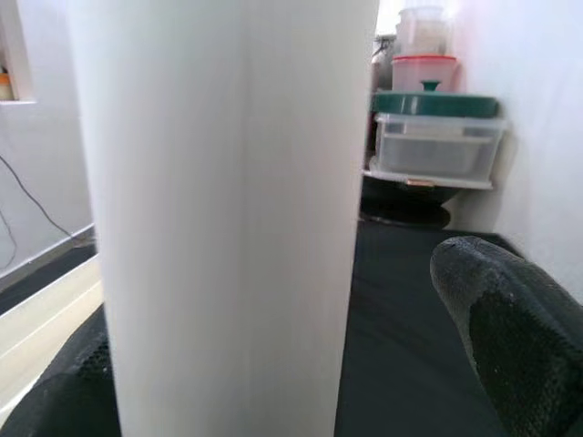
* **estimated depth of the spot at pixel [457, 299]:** 8.5 centimeters
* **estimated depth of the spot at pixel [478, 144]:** 86.9 centimeters
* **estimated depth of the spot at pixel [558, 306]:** 6.3 centimeters
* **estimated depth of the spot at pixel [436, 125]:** 87.0 centimeters
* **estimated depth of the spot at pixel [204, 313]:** 5.4 centimeters
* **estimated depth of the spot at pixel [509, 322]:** 6.7 centimeters
